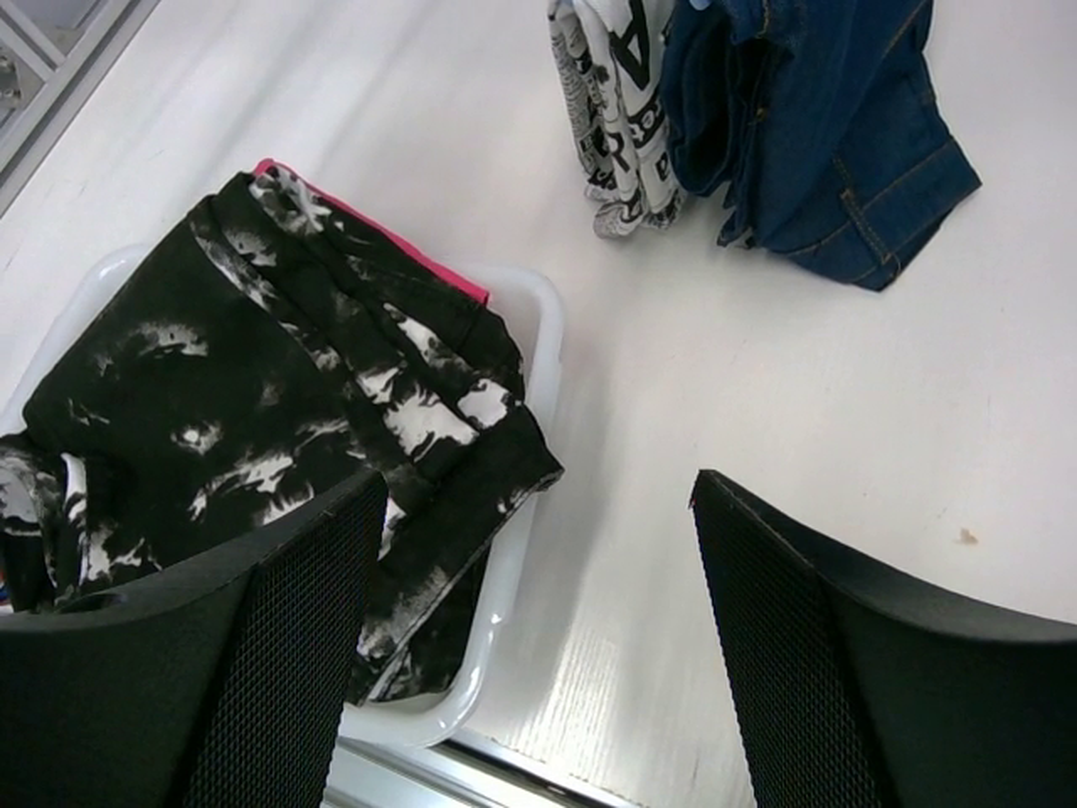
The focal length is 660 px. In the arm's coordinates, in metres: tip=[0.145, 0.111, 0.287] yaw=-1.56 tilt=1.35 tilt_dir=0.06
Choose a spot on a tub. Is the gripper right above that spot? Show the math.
Tub: at (542, 337)
Spot straight below the gripper: (638, 636)
Error right in the picture ≈ -0.035 m
Error up in the picture ≈ 0.147 m
Picture right, in the arm's axes = (cos(yaw), sin(yaw)) = (cos(-1.56), sin(-1.56)) = (0.011, -1.000)
Picture up, in the arm's axes = (-sin(yaw), cos(yaw)) = (1.000, 0.011)
Move = error right · picture right + error up · picture up = -0.035 · (0.011, -1.000) + 0.147 · (1.000, 0.011) = (0.147, 0.037) m
Target = tip + move = (0.145, 0.111) + (0.147, 0.037) = (0.292, 0.148) m
Distance to move = √(0.147² + 0.037²) = 0.152 m
Lined up (within 0.02 m)? 0.152 ≥ 0.02, so no
